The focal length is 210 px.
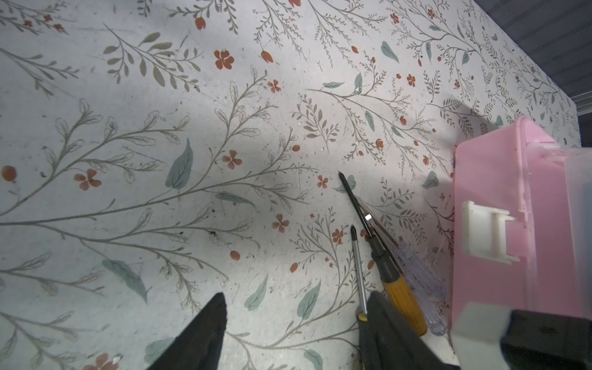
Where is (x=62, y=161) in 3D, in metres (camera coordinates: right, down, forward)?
(-0.140, -0.013, 0.124)

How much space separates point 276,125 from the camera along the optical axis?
7.29 inches

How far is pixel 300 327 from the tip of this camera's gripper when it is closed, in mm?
95

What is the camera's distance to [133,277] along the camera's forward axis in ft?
0.429

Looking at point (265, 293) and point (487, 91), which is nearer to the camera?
point (265, 293)

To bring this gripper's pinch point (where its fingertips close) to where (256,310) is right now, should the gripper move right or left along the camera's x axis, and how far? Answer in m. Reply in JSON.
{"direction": "left", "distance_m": 0.029}

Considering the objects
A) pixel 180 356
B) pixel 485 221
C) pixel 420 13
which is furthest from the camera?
pixel 420 13

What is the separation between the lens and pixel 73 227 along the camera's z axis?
122 mm

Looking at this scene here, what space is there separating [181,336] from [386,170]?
0.224 meters

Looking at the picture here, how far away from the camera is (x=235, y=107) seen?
6.78 inches

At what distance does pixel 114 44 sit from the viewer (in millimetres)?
143

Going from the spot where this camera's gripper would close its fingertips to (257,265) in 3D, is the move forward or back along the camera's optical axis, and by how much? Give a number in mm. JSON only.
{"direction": "forward", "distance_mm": 68}

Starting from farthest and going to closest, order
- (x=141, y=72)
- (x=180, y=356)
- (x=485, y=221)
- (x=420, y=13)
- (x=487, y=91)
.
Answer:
1. (x=487, y=91)
2. (x=420, y=13)
3. (x=485, y=221)
4. (x=141, y=72)
5. (x=180, y=356)

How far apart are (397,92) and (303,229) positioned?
0.663 ft

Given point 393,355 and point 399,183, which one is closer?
point 393,355

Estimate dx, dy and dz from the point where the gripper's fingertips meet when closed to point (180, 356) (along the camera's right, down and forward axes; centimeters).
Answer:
(-3.4, -0.4, -3.3)

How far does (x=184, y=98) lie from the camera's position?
15.7 centimetres

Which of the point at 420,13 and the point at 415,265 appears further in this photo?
the point at 420,13

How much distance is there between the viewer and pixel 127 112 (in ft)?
0.462

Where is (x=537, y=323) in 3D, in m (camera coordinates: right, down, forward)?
(0.104, 0.056, 0.090)

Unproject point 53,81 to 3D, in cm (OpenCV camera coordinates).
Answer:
(-14.9, -5.9, 12.7)

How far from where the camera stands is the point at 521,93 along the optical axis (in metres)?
0.413

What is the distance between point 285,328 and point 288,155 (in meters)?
0.133

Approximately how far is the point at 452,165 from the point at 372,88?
6.13 inches

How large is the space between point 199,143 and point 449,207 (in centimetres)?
29.9

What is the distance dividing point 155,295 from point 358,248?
16.2 centimetres

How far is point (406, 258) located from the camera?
22.2 centimetres
